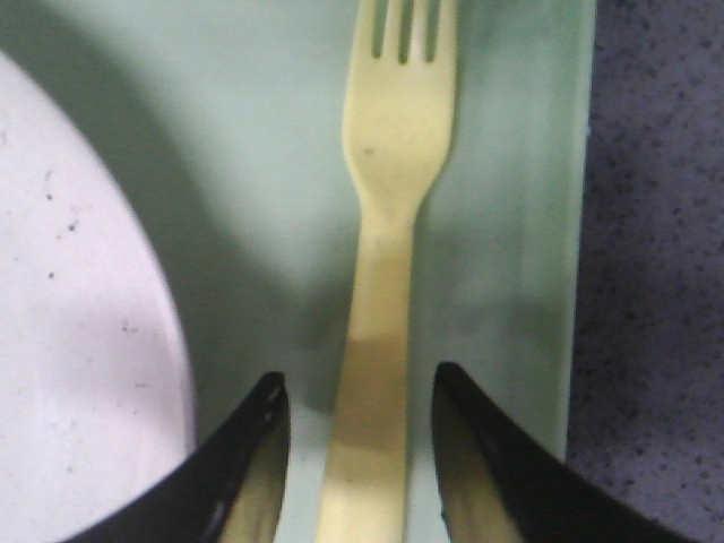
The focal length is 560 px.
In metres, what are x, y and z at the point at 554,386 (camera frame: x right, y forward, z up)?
(0.048, 0.137, -0.031)

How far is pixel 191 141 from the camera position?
0.428 ft

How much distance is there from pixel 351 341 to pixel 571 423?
0.201ft

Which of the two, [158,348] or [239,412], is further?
[158,348]

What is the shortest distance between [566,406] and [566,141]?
6.3cm

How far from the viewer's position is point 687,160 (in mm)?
137

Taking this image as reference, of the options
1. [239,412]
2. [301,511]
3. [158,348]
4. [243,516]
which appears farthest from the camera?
[301,511]

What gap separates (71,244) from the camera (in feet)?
0.42

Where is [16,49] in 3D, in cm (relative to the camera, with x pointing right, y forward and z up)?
(-7.7, 12.6, 4.7)

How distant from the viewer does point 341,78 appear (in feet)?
0.43

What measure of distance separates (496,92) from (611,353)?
0.232ft

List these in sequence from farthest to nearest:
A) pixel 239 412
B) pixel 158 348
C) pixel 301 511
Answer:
1. pixel 301 511
2. pixel 158 348
3. pixel 239 412

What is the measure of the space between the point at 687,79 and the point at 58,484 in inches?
7.04

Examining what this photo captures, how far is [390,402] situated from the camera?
13.1 cm

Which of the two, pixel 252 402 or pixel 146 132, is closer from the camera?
pixel 252 402

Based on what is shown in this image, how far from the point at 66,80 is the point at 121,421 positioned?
79 mm

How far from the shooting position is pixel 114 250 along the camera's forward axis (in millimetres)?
123

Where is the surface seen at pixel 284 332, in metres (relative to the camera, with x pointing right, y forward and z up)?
(-0.018, 0.136, -0.018)

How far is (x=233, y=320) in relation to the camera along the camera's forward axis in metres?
0.14

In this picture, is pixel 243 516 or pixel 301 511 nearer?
pixel 243 516

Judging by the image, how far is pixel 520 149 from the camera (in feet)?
0.43

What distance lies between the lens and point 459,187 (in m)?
0.13
